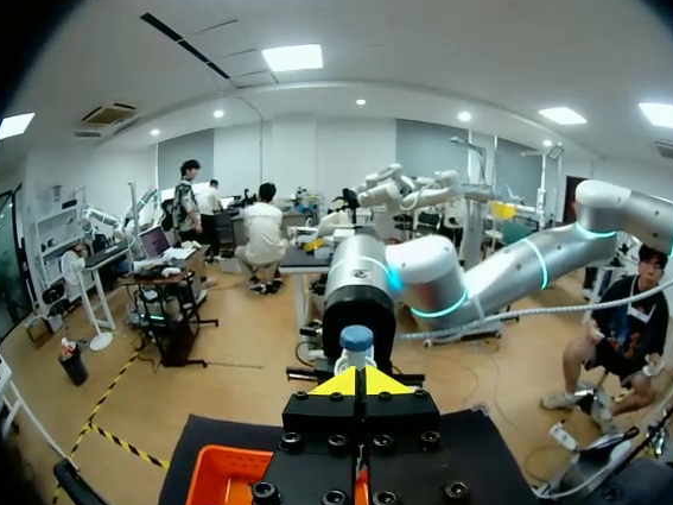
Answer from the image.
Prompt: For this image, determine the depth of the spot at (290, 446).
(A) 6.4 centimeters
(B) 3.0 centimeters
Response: (A)

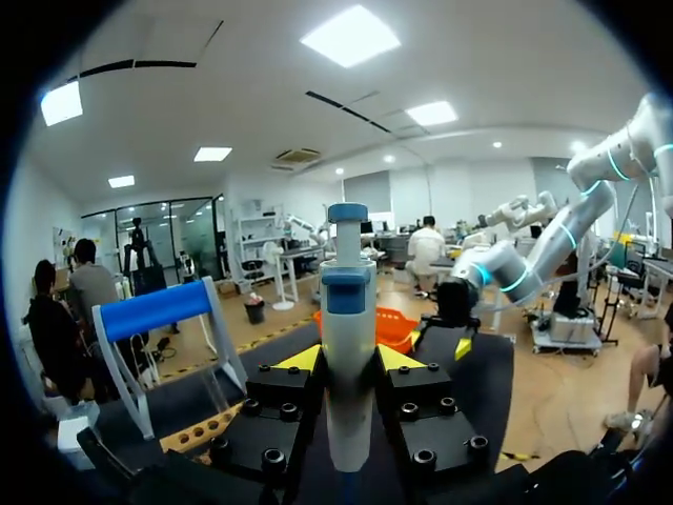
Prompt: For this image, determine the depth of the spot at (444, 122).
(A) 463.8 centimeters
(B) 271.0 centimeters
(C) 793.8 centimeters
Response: (B)

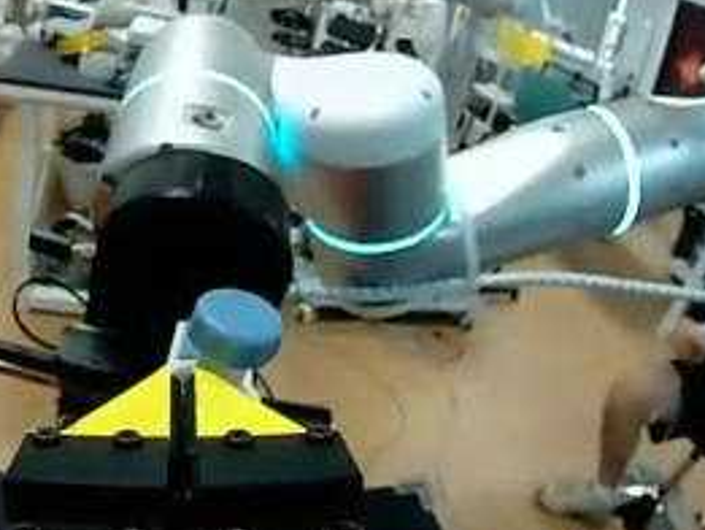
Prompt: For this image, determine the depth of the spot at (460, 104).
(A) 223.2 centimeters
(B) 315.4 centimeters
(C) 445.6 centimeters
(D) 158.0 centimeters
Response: (A)

